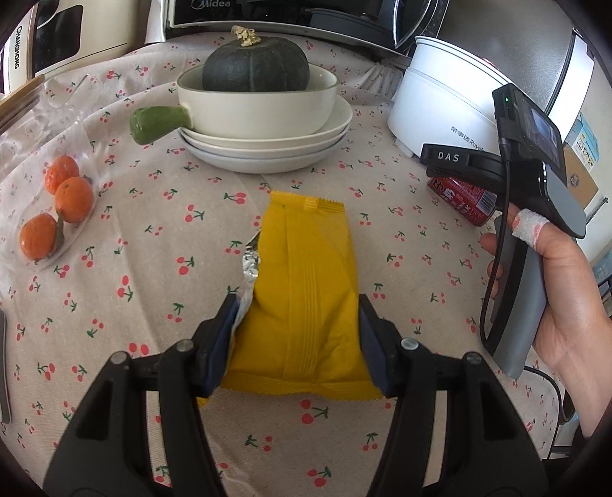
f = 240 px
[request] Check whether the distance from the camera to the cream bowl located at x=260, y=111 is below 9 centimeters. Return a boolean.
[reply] False
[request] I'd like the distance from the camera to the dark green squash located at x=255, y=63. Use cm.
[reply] 14.1 centimeters, roughly.
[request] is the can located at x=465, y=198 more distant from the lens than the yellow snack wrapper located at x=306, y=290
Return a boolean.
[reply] True
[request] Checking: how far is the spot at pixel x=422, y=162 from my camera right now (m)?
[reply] Roughly 0.177 meters.
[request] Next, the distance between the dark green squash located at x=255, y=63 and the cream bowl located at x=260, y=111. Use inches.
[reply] roughly 1.9 inches
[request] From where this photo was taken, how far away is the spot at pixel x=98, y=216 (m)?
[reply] The camera is 0.136 meters from the spot at pixel x=98, y=216.
